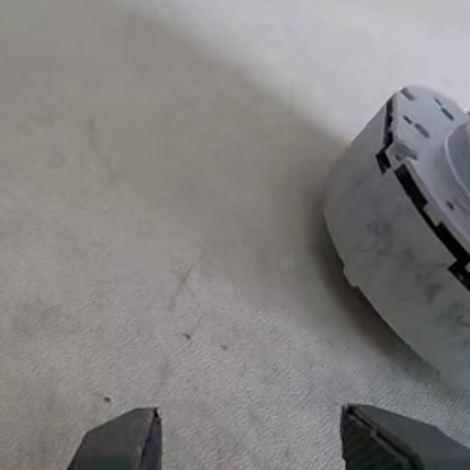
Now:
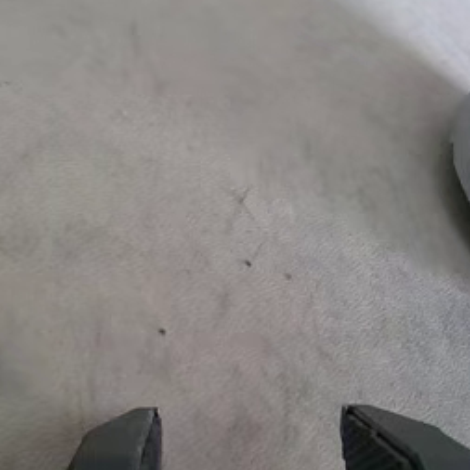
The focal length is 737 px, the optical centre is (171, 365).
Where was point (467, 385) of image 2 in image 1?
hidden
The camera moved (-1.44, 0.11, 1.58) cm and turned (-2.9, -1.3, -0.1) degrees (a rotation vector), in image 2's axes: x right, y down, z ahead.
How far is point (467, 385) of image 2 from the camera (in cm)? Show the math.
Match in image 1: hidden, so can't triangulate
Depth ≈ 16.4 cm
